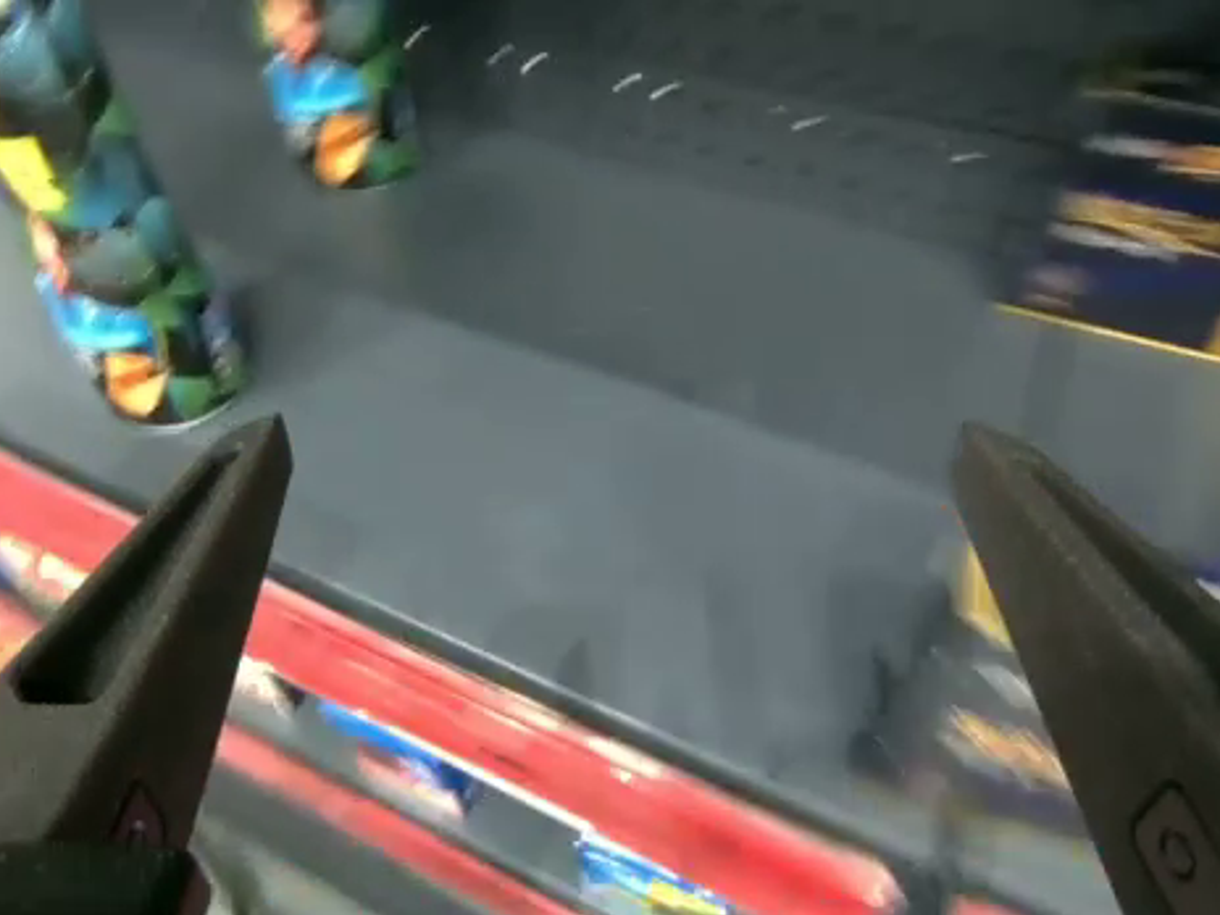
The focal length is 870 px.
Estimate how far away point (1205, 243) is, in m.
0.336
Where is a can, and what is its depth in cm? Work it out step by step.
Pixel: (337, 88)
Opposite edges: (272, 100), (402, 78)
Size in pixels = sqrt((402 - 272)^2 + (100 - 78)^2) = 132 px
Real size ≈ 6.5 cm
Distance from the camera = focal length * real size / size in pixels = 870 * 6.5 / 132 = 42.8 cm
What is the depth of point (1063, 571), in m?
0.094
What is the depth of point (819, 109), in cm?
42.7
